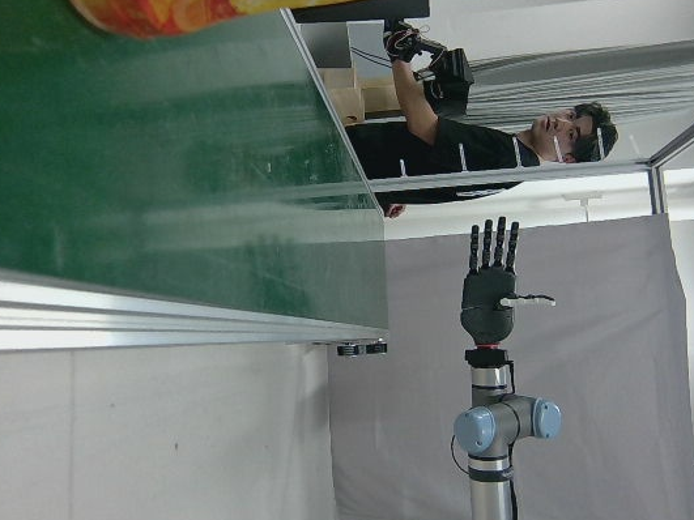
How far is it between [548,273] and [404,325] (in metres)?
0.411

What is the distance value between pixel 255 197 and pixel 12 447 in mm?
267

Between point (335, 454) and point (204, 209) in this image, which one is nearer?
point (204, 209)

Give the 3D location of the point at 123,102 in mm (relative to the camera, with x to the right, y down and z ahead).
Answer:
(-81, -57, 218)

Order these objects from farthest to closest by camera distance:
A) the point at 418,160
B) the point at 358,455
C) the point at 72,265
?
1. the point at 418,160
2. the point at 358,455
3. the point at 72,265

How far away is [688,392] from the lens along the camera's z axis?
59.66 inches

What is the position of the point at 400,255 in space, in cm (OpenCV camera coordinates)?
(15.0, -1.3, 168.6)

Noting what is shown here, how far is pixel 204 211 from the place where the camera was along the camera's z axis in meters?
0.294

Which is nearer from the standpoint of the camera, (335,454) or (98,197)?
(98,197)

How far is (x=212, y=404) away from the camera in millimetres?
837

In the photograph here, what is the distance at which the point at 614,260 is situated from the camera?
1.575m

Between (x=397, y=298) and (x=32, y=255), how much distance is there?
5.013 feet

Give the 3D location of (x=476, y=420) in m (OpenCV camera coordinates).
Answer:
(0.236, 0.292, 1.102)

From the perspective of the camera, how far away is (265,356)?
1.104 m

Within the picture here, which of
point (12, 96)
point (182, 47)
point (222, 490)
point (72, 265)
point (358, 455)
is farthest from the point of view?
point (358, 455)

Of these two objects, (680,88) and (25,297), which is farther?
(680,88)

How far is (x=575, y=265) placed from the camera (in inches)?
62.68

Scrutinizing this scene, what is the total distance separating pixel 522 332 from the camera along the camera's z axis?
63.07 inches

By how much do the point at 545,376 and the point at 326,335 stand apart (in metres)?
1.121

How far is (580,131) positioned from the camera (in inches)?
75.27

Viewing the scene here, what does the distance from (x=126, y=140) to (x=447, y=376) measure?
1.493 m

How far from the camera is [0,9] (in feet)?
0.510

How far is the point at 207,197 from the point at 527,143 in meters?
1.857
